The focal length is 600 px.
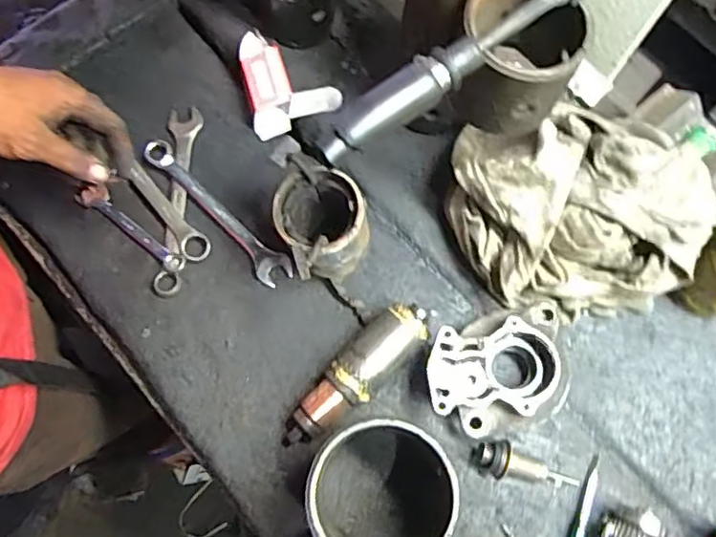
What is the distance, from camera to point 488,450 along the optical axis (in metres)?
0.533

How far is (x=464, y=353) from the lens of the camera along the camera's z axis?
522mm

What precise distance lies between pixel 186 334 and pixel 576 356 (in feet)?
1.244

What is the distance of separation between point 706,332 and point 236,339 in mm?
460

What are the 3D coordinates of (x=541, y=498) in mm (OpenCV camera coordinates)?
(166, 207, 545)

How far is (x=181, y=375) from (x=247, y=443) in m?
0.092

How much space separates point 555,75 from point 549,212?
13.1 centimetres

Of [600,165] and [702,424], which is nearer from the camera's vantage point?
[600,165]

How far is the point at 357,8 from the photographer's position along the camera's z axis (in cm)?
68.2

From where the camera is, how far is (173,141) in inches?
25.29

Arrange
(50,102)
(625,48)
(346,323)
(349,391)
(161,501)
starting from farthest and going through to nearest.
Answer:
(161,501), (625,48), (346,323), (349,391), (50,102)

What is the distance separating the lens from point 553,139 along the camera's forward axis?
1.647ft

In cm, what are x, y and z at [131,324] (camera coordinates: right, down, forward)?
(-22.1, 5.5, 59.0)

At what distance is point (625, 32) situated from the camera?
2.515ft

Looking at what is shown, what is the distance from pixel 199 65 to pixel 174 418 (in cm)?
38.3

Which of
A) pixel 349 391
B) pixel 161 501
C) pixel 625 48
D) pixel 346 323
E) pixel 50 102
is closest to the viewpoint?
pixel 50 102

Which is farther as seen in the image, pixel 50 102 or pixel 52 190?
pixel 52 190

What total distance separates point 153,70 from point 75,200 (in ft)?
0.555

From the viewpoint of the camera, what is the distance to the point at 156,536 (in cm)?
132.4

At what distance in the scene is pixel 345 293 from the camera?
588 millimetres

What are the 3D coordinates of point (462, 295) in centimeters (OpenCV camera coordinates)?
(10.3, 2.7, 59.8)

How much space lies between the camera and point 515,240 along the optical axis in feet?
1.740
